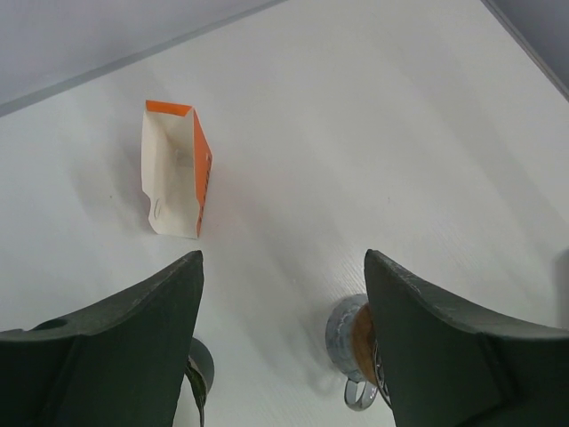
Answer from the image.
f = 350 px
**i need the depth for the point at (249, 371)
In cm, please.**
44.0 cm

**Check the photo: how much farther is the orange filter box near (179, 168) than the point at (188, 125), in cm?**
9.0 cm

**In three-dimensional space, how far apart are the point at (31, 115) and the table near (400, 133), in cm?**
55.5 cm

